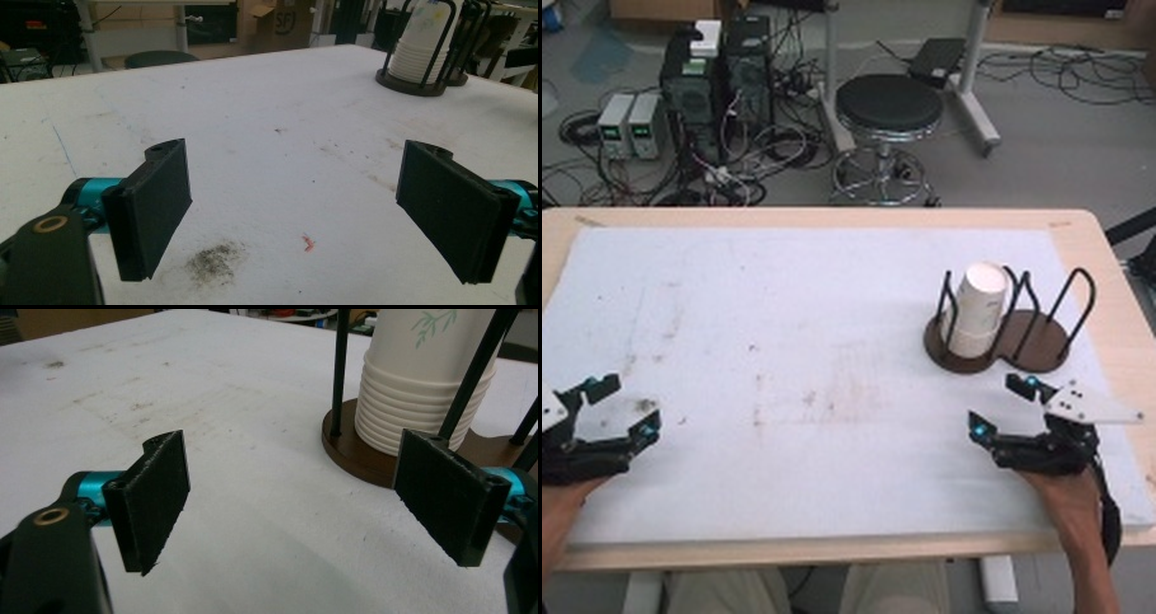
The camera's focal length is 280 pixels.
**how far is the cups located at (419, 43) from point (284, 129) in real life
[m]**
0.267m

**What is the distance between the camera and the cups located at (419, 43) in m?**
0.396m

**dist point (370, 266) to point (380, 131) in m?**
0.183m

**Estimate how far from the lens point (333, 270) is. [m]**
0.146m

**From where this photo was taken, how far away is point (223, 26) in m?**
2.516m

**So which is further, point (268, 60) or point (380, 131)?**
point (268, 60)

